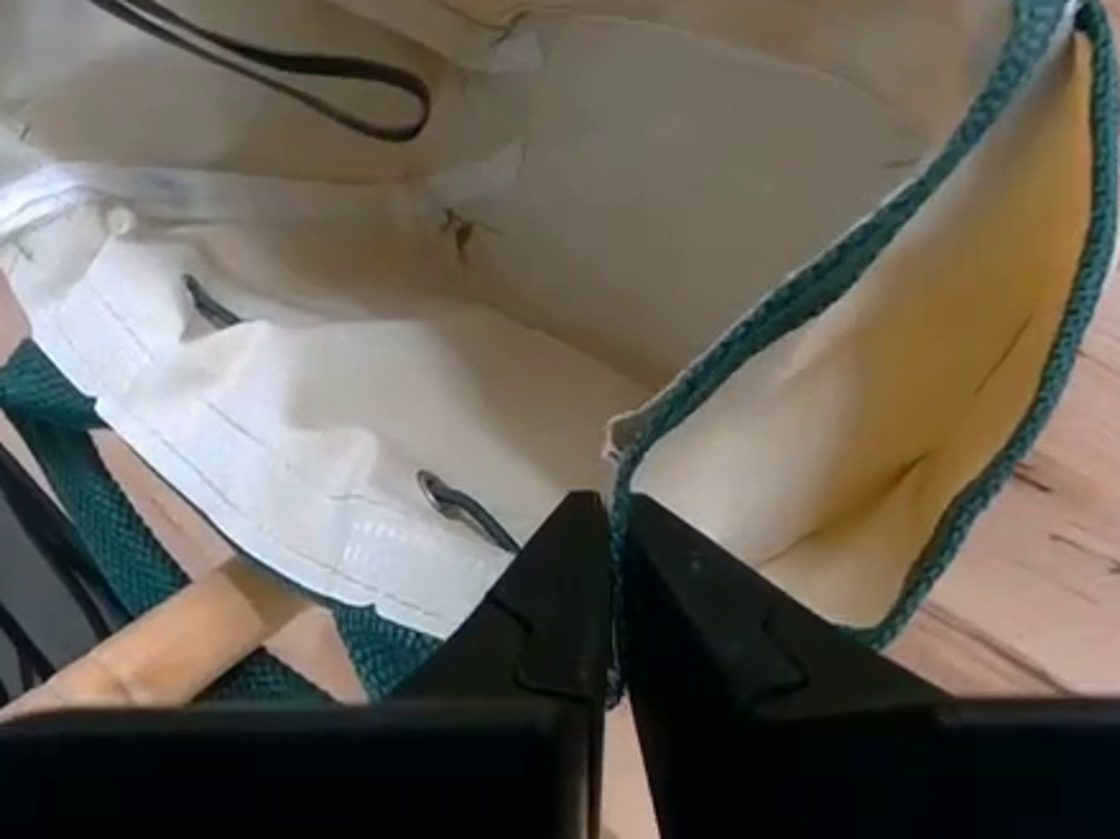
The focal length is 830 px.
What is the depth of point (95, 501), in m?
0.180
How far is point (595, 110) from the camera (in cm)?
24.4
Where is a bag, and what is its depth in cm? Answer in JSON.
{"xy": [534, 210], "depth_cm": 26.0}
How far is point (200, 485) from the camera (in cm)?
14.4
